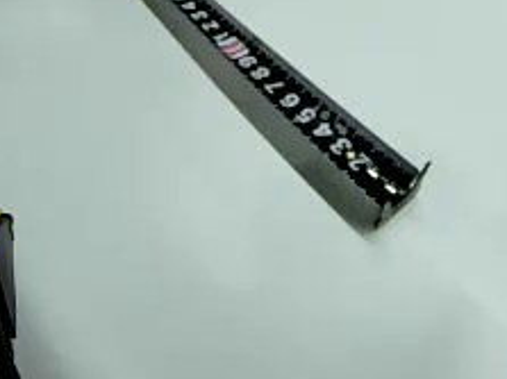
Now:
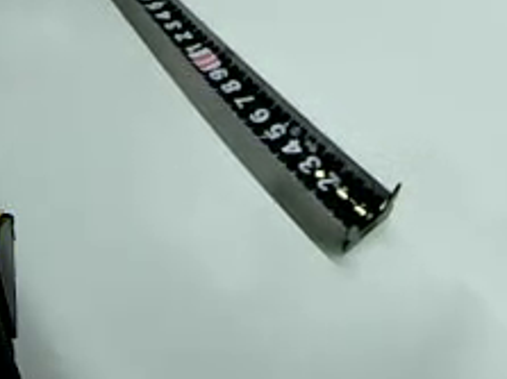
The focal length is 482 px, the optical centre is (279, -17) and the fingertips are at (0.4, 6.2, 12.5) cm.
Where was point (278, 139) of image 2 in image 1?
[309, 122]
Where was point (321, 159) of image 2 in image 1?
[352, 142]
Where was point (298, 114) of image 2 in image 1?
[327, 98]
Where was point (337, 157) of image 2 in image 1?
[367, 139]
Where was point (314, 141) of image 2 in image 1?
[344, 124]
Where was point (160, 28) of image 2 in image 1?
[186, 18]
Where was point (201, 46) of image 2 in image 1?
[228, 35]
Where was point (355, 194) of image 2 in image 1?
[385, 173]
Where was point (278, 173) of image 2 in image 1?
[310, 155]
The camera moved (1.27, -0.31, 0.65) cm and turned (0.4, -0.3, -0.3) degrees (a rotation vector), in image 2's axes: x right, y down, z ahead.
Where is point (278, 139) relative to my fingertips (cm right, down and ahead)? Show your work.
Match in image 1: (309, 122)
Lens distortion: small
Without the rotation = (309, 122) rotated by (-0.4, 0.3, 0.3) degrees = (311, 126)
Parallax in x = 311 − 278 = 33 px
Pixels from centre = 311 − 279 = 32 px
Depth = (focal length × move right − pixels from centre × move ahead) ÷ parallax = (482 × 1.27 − 32 × 0.65) ÷ 33 = (612.14 − 20.8) ÷ 33 = 591.34 ÷ 33 = 17.9 cm
Right of the camera ≈ 0.0 cm
Down from the camera ≈ 6.0 cm
Offset = (right, down, depth) − fingertips = (0.0, 6.0, 17.9) − (0.4, 6.2, 12.5) = (-0.4, -0.2, 5.4) cm
Between the fingers? no
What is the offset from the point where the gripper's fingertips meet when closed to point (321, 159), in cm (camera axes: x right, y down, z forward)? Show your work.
Match in image 1: (352, 142)
Lens distortion: small
Without the rotation = (352, 142) rotated by (-0.4, 0.3, 0.3) degrees = (354, 146)
Parallax in x = 354 − 321 = 33 px
Pixels from centre = 354 − 279 = 75 px
Depth = (focal length × move right − pixels from centre × move ahead) ÷ parallax = (482 × 1.27 − 75 × 0.65) ÷ 33 = (612.14 − 48.75) ÷ 33 = 563.39 ÷ 33 = 17.1 cm
Right of the camera ≈ 1.6 cm
Down from the camera ≈ 6.6 cm
Offset = (right, down, depth) − fingertips = (1.6, 6.6, 17.1) − (0.4, 6.2, 12.5) = (1.2, 0.4, 4.6) cm
Between the fingers? no
